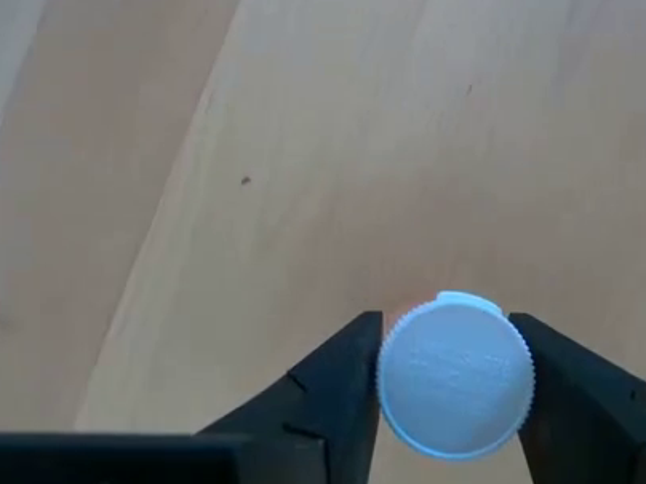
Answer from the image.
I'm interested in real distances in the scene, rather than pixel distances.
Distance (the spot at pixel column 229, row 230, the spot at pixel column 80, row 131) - 5.0 cm
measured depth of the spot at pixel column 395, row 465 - 15.1 cm
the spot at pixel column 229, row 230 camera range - 15.3 cm
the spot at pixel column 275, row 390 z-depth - 7.1 cm
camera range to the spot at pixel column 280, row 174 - 15.2 cm
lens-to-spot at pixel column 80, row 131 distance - 15.7 cm
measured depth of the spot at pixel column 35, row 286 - 15.9 cm
